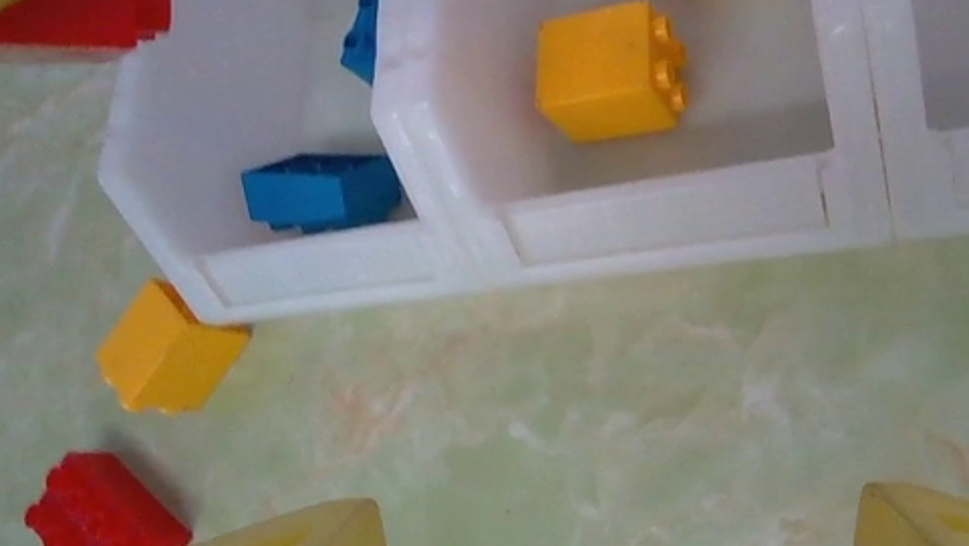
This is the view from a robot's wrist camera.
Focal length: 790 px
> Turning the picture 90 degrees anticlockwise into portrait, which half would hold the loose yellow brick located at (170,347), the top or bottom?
Bottom.
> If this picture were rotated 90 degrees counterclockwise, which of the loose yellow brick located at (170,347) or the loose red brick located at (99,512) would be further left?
The loose yellow brick.
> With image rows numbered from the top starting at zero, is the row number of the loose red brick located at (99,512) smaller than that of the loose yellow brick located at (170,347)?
No.
